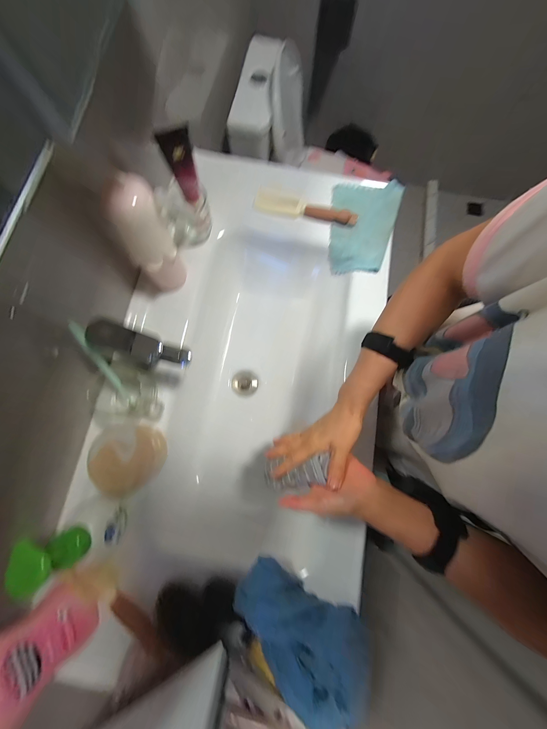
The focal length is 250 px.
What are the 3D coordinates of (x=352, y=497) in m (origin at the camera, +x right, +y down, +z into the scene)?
(0.100, 0.168, 0.312)

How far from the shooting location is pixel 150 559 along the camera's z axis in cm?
38.7

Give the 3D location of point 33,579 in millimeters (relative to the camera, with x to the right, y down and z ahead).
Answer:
(-267, 239, 276)

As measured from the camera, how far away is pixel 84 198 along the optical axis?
45.2cm

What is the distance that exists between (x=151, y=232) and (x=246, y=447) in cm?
45.8

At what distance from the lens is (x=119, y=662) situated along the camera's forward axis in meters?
0.391

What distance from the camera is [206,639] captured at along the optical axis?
36.2 cm

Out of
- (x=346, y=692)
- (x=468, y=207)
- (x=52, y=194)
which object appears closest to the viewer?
(x=346, y=692)

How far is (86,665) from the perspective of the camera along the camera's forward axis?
37.5 centimetres

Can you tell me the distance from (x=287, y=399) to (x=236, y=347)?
18.3 cm

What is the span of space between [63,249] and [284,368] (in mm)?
511

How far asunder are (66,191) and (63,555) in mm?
566

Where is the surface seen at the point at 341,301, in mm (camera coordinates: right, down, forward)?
(157, -144, 568)

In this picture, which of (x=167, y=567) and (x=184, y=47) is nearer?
(x=167, y=567)

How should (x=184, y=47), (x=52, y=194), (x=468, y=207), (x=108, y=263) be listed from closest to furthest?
1. (x=52, y=194)
2. (x=108, y=263)
3. (x=184, y=47)
4. (x=468, y=207)

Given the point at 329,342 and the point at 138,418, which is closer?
the point at 138,418

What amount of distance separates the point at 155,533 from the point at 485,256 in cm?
56.5

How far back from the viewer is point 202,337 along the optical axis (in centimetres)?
58.1

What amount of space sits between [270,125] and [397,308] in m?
0.775

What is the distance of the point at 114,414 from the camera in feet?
1.406

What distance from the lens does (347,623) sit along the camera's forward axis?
365 millimetres

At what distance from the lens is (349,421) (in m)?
0.338

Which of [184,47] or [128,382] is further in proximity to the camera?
[184,47]
